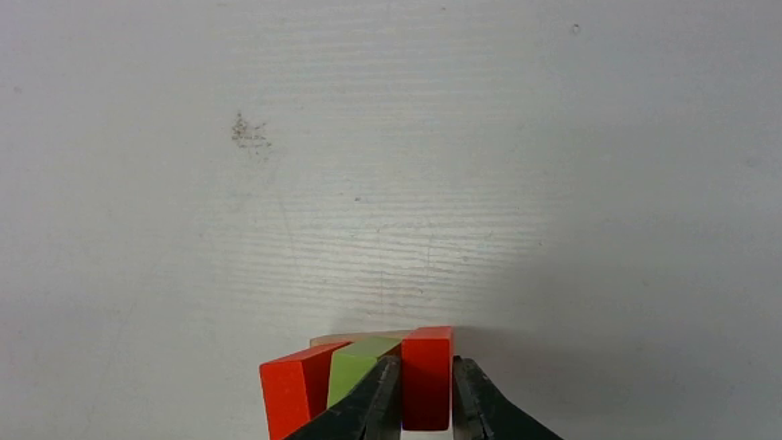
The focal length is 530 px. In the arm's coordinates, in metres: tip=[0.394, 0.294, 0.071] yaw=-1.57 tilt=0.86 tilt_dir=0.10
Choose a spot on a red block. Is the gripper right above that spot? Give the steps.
Red block: pixel (427, 348)
Going straight down, the gripper lands at: (424, 369)
Gap right in the image ≈ 0.002 m
Gap up in the image ≈ 0.007 m
Image right, in the arm's axes = (cos(yaw), sin(yaw)) = (cos(-1.57), sin(-1.57)) = (0.001, -1.000)
Image up, in the arm's axes = (-sin(yaw), cos(yaw)) = (1.000, 0.001)
Move = gap right × image right + gap up × image up = 0.002 × (0.001, -1.000) + 0.007 × (1.000, 0.001) = (0.007, -0.002) m
Goal = tip + move = (0.394, 0.294) + (0.007, -0.002) = (0.401, 0.292) m
Distance to move = √(0.007² + (-0.002)²) = 0.007 m
Lined up (within 0.02 m)? 0.007 < 0.02, so yes
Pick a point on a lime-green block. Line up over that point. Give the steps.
Lime-green block: pixel (353, 361)
Going straight down, the gripper lands at: (424, 369)
Gap right in the image ≈ -0.018 m
Gap up in the image ≈ 0.004 m
Image right, in the arm's axes = (cos(yaw), sin(yaw)) = (cos(-1.57), sin(-1.57)) = (0.001, -1.000)
Image up, in the arm's axes = (-sin(yaw), cos(yaw)) = (1.000, 0.001)
Move = gap right × image right + gap up × image up = -0.018 × (0.001, -1.000) + 0.004 × (1.000, 0.001) = (0.004, 0.018) m
Goal = tip + move = (0.394, 0.294) + (0.004, 0.018) = (0.398, 0.312) m
Distance to move = √(0.004² + 0.018²) = 0.018 m
Already lined up (within 0.02 m)? 0.018 < 0.02, so yes
